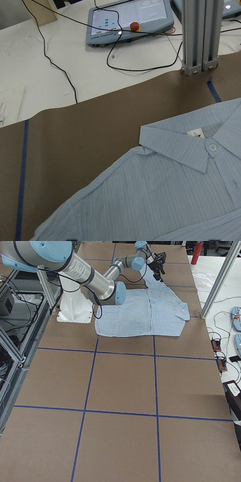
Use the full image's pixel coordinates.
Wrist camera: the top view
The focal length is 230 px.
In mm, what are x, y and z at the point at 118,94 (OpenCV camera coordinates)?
(-4, -56, 508)

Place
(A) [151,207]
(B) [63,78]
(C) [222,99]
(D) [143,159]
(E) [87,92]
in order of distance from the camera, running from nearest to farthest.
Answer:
(A) [151,207] < (D) [143,159] < (C) [222,99] < (E) [87,92] < (B) [63,78]

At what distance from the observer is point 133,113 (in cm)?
47.1

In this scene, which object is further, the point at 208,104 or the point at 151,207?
the point at 208,104

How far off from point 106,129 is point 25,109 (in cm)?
36.3

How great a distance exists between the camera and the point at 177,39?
28.49 inches

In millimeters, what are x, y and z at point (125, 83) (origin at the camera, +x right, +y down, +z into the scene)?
(14, -107, 673)

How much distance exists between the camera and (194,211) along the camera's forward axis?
1.118 ft

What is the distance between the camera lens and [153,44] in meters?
0.739

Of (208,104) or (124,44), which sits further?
(124,44)

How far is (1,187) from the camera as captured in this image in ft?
1.469

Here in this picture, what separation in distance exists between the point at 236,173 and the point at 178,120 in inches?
5.24

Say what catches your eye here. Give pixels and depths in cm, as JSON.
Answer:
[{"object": "collar", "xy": [201, 143], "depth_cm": 39.8}]

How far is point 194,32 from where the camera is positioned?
402 mm

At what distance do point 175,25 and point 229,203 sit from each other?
607 mm

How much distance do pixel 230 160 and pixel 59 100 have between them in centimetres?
50.3

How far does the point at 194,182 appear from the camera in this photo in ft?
1.198

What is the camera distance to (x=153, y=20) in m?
0.752
